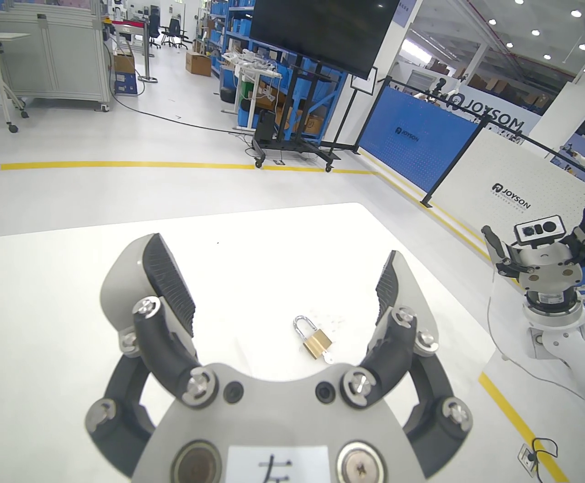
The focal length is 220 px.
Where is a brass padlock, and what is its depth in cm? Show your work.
Position in the image: (317, 344)
Edge pixels: (305, 346), (324, 332)
Size in pixels = sqrt((324 - 305)**2 + (346 - 332)**2) = 24 px
Actual size ~ 4.4 cm
Depth = focal length * actual size / size in pixels = 220 * 4.4 / 24 = 40.3 cm
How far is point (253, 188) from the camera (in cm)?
204.3
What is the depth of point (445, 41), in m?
3.498
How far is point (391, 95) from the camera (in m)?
3.130
